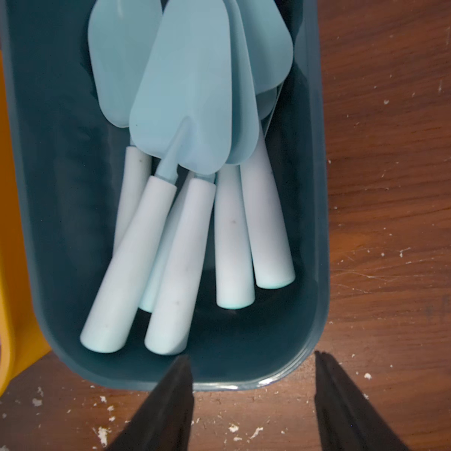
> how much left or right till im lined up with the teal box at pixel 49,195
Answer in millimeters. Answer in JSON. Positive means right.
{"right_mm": -119}
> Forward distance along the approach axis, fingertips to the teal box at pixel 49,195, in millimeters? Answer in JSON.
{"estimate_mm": 81}
